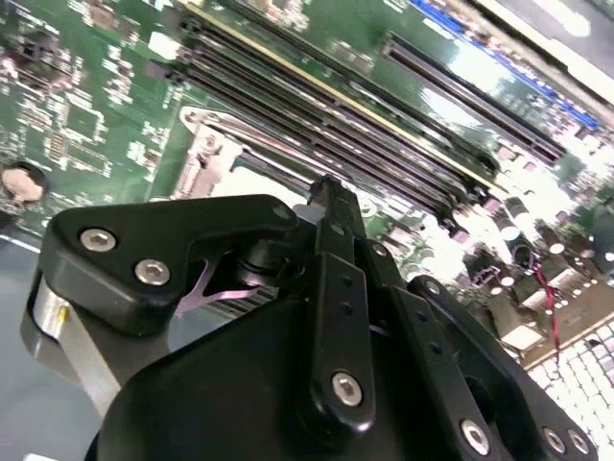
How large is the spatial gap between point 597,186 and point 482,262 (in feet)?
0.207

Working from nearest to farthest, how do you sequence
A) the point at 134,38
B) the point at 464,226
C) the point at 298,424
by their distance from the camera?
the point at 298,424 < the point at 134,38 < the point at 464,226

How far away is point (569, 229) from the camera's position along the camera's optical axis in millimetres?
192

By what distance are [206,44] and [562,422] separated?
16.7cm

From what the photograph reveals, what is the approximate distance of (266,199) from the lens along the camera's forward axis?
0.384 ft

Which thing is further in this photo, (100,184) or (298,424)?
(100,184)

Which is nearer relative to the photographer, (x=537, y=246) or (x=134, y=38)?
(x=134, y=38)

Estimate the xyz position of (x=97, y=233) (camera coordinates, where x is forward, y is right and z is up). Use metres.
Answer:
(0.076, -0.042, -0.001)

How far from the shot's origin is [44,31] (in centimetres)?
15.7

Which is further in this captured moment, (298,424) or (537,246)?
(537,246)

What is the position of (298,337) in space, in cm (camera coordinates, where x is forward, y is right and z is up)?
(8.1, -0.1, -2.3)

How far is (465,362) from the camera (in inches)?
4.07

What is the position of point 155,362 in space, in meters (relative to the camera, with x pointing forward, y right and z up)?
(0.064, -0.025, -0.023)

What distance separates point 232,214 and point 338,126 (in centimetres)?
8.3

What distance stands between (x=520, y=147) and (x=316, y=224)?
0.101 metres

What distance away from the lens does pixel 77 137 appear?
18.5cm

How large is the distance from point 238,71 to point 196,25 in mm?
23

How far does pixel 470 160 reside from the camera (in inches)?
6.55

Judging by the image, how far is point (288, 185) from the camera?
18.4cm

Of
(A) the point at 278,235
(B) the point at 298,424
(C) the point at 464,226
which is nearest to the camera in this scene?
(B) the point at 298,424

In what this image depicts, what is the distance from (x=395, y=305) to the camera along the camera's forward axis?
0.096 m

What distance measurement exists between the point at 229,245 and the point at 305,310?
0.090 feet

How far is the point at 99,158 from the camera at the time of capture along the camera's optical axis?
19.1cm
